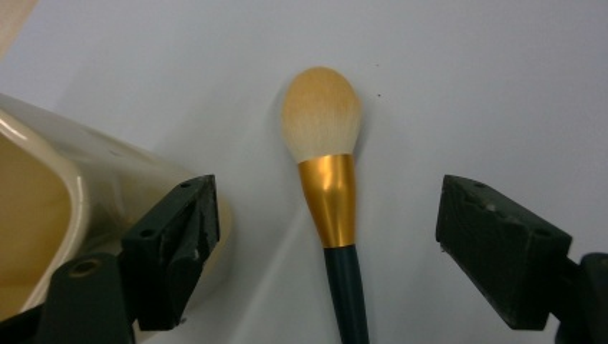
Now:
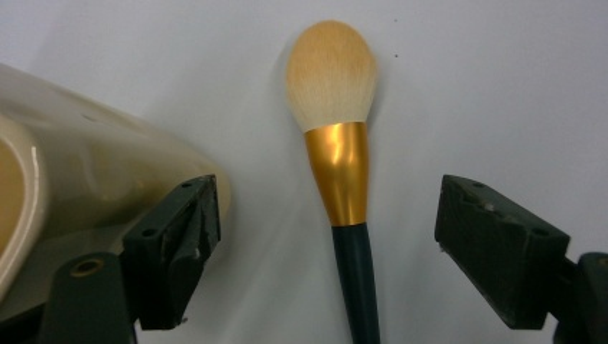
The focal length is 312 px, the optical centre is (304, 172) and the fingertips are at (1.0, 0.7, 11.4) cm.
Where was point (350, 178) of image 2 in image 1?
[339, 204]
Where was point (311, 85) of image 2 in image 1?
[303, 122]
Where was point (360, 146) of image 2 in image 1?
[348, 176]
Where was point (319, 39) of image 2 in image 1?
[309, 83]
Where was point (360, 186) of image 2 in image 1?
[348, 211]
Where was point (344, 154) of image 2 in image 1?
[334, 182]
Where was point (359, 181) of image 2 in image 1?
[347, 207]
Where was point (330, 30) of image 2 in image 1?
[319, 75]
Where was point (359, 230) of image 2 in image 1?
[347, 249]
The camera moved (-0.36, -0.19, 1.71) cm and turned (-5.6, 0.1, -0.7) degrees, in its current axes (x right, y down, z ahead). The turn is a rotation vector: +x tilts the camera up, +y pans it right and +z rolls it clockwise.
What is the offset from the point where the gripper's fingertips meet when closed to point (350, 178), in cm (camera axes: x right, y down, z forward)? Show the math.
In image 1: (339, 204)
Lens distortion: small
With the camera's turn undone = (339, 204) rotated by (5.6, -0.1, 0.7) degrees = (338, 174)
Parallax in x = 338 − 350 = -12 px
Pixels from centre = 338 − 304 = 34 px
Depth = (focal length × move right − pixels from centre × move ahead) ÷ parallax = (312 × (-0.36) − 34 × 1.71) ÷ (-12) = (-112.32 − 58.14) ÷ (-12) = -170.46 ÷ (-12) = 14.2 cm
Right of the camera = (x − centre x) × depth ÷ focal length = (350 − 304) × 14.2 ÷ 312 = 2.1 cm
Down from the camera = (y − centre y) × depth ÷ focal length = (178 − 172) × 14.2 ÷ 312 = 0.3 cm
From the fingertips = (right, down, depth) − fingertips = (2.1, 0.3, 14.2) − (1.0, 0.7, 11.4) = (1.1, -0.4, 2.8) cm
If I closed now, would that point be between the fingertips? no
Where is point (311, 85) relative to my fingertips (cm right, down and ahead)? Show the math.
In image 1: (303, 122)
Lens distortion: small
With the camera's turn undone = (303, 122) rotated by (5.6, -0.1, 0.7) degrees = (303, 90)
Parallax in x = 303 − 311 = -8 px, too small to triangulate
Estimated depth ≈ 13.8 cm
Right of the camera = (x − centre x) × depth ÷ focal length = (311 − 304) × 13.8 ÷ 312 = 0.3 cm
Down from the camera = (y − centre y) × depth ÷ focal length = (85 − 172) × 13.8 ÷ 312 = -3.8 cm
From the fingertips = (right, down, depth) − fingertips = (0.3, -3.8, 13.8) − (1.0, 0.7, 11.4) = (-0.7, -4.5, 2.4) cm
If I closed now, would that point be between the fingertips? no
